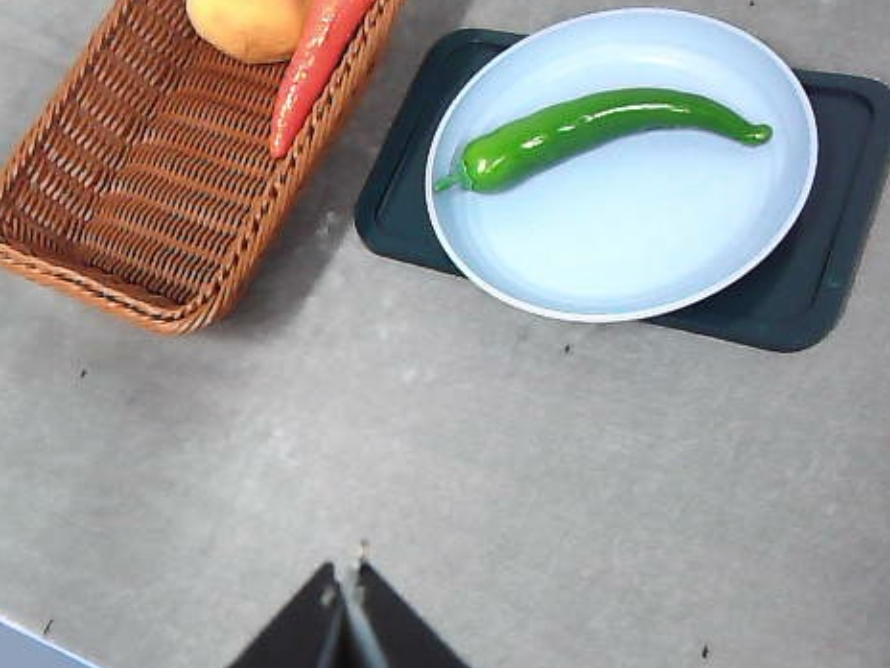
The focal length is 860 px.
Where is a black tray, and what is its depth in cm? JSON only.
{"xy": [846, 190], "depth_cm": 44.7}
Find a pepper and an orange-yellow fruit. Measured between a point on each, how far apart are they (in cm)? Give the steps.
Pepper: at (603, 127), depth ≈ 47.7 cm
Orange-yellow fruit: at (248, 4), depth ≈ 53.3 cm
Difference in the image plane ≈ 22.2 cm
Depth difference = 53.3 - 47.7 = 5.6 cm
Straight-line distance = √(difference in the image plane² + depth difference²) = √(22.2² + 5.6²) = 22.9 cm
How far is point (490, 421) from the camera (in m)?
0.464
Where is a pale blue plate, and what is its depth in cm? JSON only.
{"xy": [618, 248], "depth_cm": 46.9}
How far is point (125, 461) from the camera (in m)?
0.522
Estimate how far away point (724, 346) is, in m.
0.441
